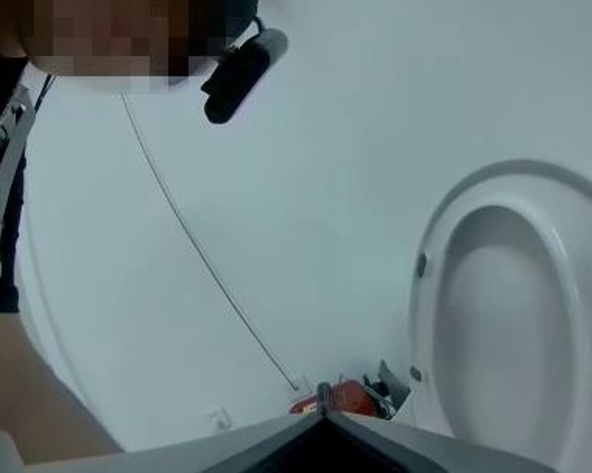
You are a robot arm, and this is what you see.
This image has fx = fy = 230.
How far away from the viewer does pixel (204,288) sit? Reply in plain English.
Maybe 0.800 meters.

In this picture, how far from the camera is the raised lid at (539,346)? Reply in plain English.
I'd say 0.131 meters.

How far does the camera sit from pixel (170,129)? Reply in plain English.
Around 0.918 meters.

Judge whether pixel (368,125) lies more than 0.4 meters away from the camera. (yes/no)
yes

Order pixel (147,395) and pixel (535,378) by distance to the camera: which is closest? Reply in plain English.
Pixel (535,378) is nearer the lens.

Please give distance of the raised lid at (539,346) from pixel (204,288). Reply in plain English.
The distance is about 0.866 meters.

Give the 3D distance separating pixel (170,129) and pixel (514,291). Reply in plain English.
Estimated: 1.142 meters.

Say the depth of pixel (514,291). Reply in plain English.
0.168 meters.

